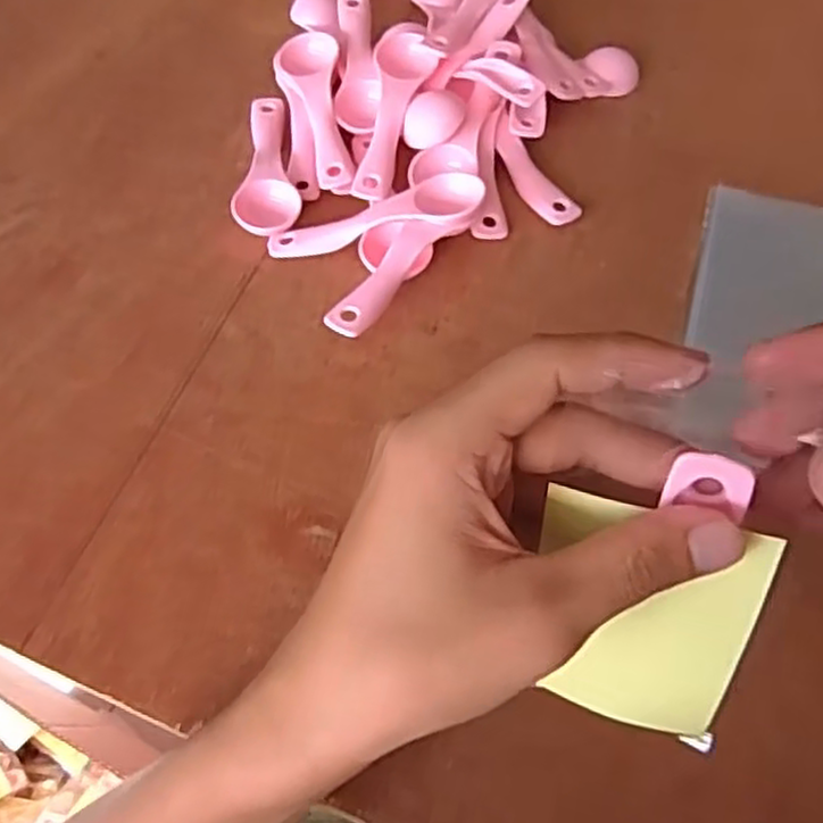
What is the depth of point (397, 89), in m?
0.443
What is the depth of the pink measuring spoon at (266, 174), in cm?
45.8
